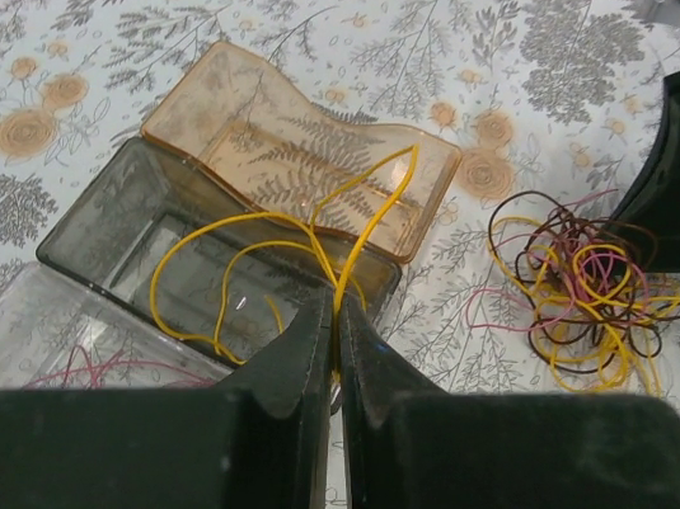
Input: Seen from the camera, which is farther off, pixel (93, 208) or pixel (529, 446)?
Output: Pixel (93, 208).
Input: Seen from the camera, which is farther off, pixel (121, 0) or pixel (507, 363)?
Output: Pixel (121, 0).
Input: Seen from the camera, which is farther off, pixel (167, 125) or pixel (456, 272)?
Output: Pixel (456, 272).
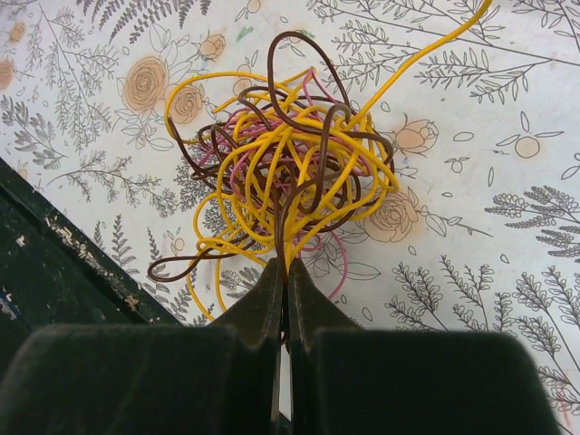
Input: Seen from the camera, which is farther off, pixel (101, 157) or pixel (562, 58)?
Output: Pixel (101, 157).
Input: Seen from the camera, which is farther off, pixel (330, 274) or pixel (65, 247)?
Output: Pixel (65, 247).
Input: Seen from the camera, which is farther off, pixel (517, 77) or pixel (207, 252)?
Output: Pixel (207, 252).
